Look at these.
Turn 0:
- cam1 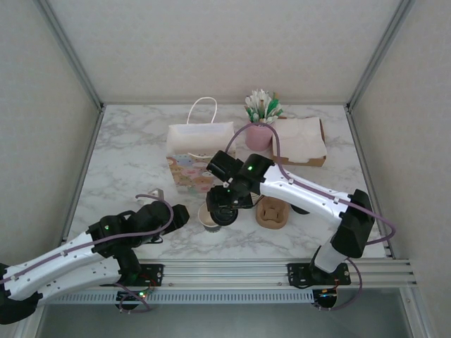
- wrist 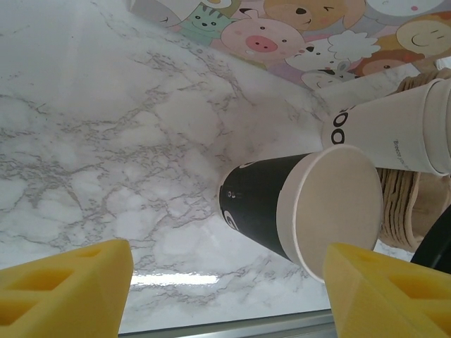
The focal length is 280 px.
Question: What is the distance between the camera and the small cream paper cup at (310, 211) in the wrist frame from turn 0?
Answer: 6 inches

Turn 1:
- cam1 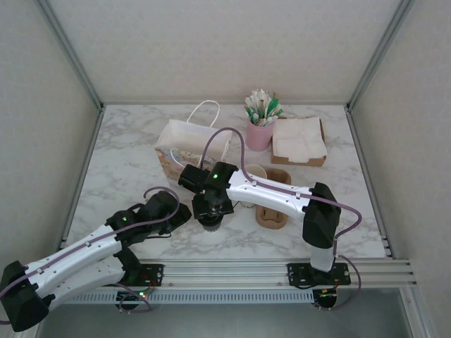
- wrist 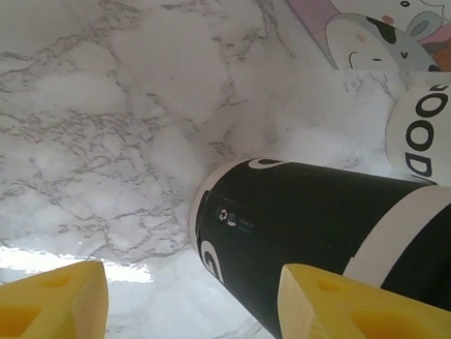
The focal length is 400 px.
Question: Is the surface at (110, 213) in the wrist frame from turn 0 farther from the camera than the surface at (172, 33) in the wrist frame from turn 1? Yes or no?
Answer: Yes

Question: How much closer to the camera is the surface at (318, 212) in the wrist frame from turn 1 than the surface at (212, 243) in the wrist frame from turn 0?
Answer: 4 inches

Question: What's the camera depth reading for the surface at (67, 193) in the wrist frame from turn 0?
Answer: 7 inches

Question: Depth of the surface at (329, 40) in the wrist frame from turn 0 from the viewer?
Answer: 8 inches

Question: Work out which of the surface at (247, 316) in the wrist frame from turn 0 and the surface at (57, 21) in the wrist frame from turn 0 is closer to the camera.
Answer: The surface at (57, 21) in the wrist frame from turn 0

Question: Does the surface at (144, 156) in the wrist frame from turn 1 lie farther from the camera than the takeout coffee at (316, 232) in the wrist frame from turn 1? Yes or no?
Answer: Yes

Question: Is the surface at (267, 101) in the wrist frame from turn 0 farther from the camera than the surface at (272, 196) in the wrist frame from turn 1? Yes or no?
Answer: Yes

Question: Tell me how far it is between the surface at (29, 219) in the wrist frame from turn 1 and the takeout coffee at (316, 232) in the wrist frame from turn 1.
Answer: 4 inches

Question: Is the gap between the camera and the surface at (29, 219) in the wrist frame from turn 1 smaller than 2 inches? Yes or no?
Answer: No

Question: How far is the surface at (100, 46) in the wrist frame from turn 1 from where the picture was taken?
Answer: 6 inches

